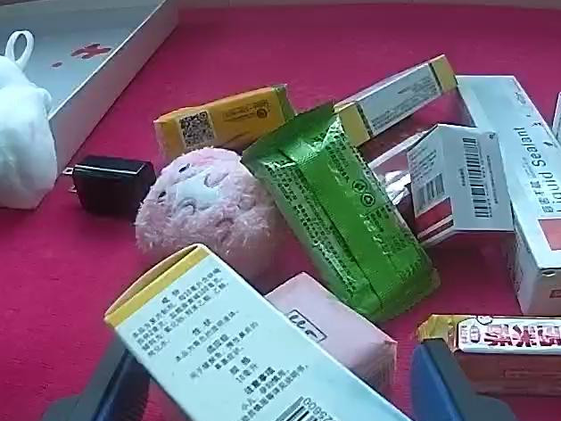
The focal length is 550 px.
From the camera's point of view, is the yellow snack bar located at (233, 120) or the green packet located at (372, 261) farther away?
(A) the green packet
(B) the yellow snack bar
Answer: B
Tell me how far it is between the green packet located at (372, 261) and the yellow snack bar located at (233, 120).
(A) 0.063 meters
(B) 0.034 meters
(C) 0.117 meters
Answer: C
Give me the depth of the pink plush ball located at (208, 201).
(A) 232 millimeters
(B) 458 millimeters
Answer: A
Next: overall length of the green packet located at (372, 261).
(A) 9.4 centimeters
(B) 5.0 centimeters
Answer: A
